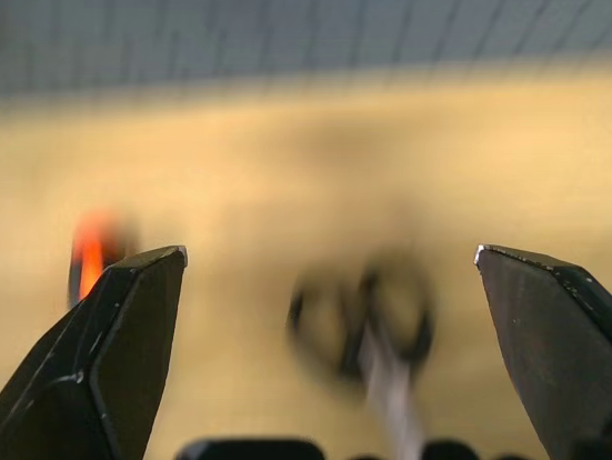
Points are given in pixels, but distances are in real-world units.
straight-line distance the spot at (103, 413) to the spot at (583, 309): 7.6 cm.
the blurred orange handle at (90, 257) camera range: 18.8 cm.
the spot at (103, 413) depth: 6.3 cm.
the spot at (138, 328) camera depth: 7.4 cm.
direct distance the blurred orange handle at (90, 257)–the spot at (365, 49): 18.3 cm.
